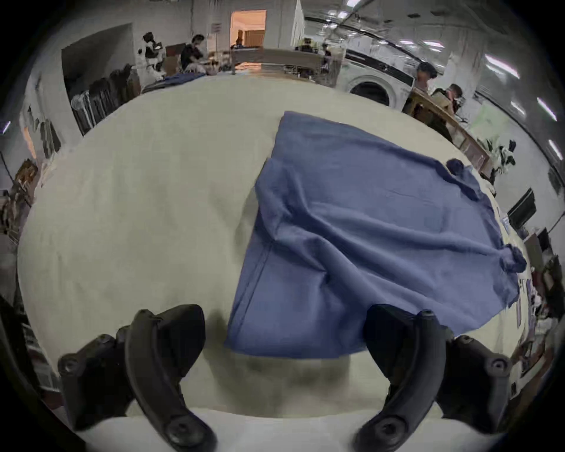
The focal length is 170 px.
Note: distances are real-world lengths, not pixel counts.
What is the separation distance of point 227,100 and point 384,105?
0.793m

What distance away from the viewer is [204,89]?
38.8 cm

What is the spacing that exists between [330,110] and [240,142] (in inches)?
10.80

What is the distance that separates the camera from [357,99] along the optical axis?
53.1cm

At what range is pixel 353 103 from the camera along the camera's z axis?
455 mm

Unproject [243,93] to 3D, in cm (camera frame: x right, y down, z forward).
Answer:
(-10.7, -36.4, 35.8)

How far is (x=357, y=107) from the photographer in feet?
1.407

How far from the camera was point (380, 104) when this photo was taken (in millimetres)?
607

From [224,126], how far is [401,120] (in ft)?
2.255

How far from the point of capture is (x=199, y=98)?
328mm

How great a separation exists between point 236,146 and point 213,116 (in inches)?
5.26

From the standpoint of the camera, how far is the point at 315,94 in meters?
0.434

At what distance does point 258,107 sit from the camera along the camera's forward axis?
296mm

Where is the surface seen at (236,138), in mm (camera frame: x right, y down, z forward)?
(-69, -129, 220)

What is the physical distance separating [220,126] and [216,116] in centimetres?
4.9

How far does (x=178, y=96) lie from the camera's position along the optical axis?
0.346 metres

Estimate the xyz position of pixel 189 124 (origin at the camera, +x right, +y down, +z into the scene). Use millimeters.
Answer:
(-170, -186, 239)
